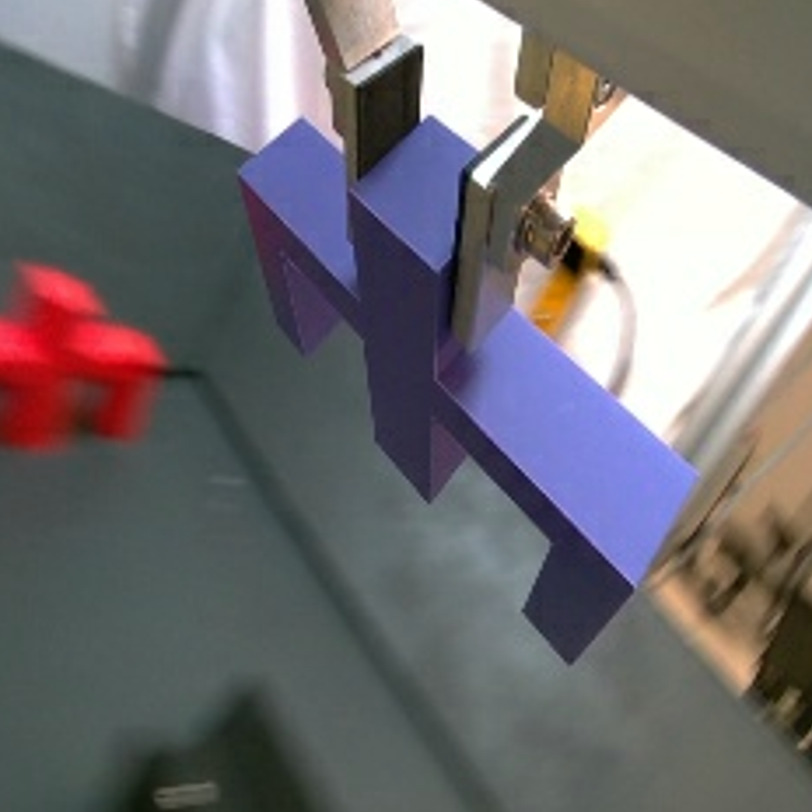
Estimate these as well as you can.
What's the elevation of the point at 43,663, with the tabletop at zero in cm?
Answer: 0.0 centimetres
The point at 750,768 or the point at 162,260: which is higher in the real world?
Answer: the point at 750,768
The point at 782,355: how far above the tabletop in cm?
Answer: 32.8 centimetres
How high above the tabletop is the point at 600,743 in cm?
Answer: 6.8 centimetres
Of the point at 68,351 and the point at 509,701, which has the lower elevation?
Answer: the point at 509,701
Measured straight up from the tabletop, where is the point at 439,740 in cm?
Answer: 0.0 centimetres
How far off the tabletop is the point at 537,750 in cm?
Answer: 4.0 centimetres
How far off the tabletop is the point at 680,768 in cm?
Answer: 9.3 centimetres
